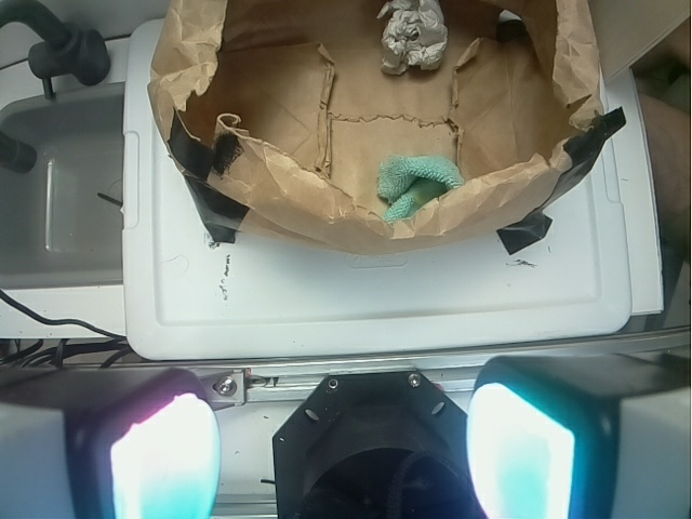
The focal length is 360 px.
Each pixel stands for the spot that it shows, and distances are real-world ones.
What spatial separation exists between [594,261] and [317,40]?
0.292 meters

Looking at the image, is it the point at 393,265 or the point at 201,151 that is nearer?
the point at 201,151

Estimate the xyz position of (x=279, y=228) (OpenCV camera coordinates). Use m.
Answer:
(-0.028, -0.020, 0.202)

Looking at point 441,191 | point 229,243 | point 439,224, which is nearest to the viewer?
point 439,224

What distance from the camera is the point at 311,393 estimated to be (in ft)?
0.854

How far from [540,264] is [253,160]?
0.792 feet

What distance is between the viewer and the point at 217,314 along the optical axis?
283mm

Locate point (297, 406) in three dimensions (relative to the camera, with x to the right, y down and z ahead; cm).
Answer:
(-2.4, 11.1, 27.8)

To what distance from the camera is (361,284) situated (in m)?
0.282

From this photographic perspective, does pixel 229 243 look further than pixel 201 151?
Yes

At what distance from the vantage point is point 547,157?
10.82 inches

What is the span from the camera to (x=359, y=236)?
16.4 centimetres

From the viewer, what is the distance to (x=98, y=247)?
369mm

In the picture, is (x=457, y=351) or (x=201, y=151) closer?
(x=201, y=151)

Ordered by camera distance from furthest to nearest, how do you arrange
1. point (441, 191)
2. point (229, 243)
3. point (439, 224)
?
point (229, 243) → point (441, 191) → point (439, 224)

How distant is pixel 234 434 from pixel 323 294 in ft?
0.436

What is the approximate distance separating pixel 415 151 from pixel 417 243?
0.148 meters

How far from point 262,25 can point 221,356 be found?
269mm

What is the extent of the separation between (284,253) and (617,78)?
330mm

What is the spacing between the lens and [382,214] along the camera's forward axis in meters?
0.282

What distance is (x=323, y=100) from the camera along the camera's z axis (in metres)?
0.283

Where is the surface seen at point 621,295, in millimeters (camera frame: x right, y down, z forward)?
(240, 25, 276)

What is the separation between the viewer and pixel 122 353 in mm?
295
